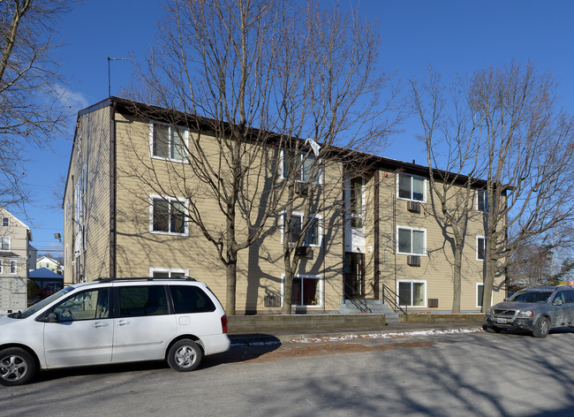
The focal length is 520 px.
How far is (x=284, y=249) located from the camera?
19.9 metres

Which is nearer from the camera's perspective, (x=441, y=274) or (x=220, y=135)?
(x=220, y=135)

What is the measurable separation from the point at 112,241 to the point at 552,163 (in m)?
20.3

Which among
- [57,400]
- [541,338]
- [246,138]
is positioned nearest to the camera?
[57,400]

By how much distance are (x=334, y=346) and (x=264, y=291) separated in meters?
7.20

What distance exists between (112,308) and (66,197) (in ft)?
91.4

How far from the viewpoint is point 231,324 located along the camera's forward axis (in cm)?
1593

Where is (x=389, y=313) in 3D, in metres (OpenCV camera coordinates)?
(4.58, 4.66, 23.05)

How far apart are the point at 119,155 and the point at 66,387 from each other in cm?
1093

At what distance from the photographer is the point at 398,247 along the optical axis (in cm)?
2562

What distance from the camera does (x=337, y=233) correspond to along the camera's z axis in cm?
2302

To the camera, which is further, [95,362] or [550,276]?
[550,276]

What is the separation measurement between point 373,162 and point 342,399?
1624 cm

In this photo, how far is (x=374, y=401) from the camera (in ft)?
24.6

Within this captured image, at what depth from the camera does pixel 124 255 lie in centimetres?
1759

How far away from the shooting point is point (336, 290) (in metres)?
22.7

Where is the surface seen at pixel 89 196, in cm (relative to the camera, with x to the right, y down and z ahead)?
(-835, -50, 2192)

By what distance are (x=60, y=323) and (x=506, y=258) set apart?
2477cm

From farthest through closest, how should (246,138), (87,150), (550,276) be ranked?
1. (550,276)
2. (87,150)
3. (246,138)

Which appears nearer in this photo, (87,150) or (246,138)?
(246,138)

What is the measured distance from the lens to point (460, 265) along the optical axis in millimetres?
25859

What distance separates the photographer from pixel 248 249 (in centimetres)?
2008

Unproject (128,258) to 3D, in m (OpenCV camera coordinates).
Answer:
(-5.41, 1.70, 17.67)
